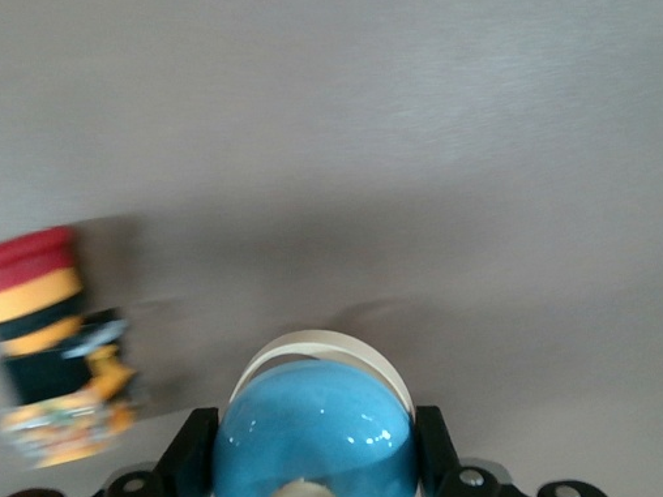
- What's the distance to the bell at (313, 445) from the camera position?
- 12.4 cm
- Compute the depth of the spot at (255, 269) in camera coordinates.
- 18.3 cm
- What distance separates the spot at (332, 320) from the camera?
- 18.4 cm
